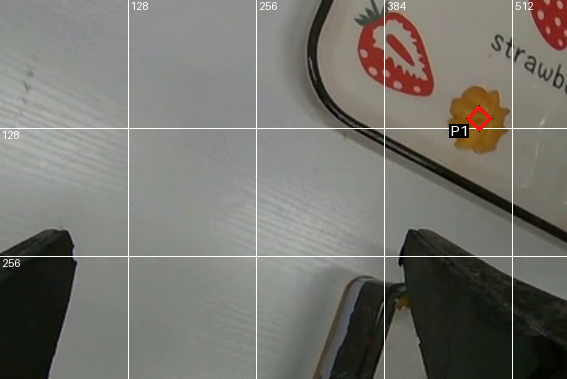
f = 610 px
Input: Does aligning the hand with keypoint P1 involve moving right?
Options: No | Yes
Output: Yes
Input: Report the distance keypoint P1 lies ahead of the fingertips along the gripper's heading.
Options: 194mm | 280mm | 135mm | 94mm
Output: 194mm
